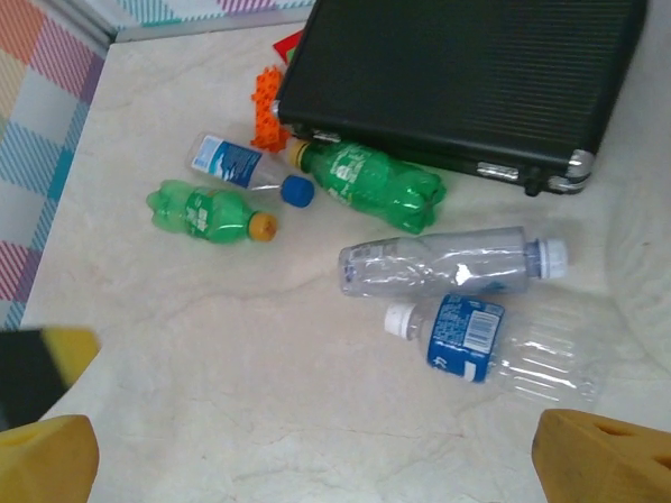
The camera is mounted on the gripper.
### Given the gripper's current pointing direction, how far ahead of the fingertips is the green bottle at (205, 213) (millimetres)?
Looks like 376 millimetres.

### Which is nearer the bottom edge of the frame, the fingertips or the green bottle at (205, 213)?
The fingertips are closer to the bottom edge than the green bottle at (205, 213).

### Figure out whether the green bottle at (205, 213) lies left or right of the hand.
From what I can see, left.

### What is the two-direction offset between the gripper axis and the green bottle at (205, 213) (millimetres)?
Shift 110 millimetres left and 79 millimetres down.

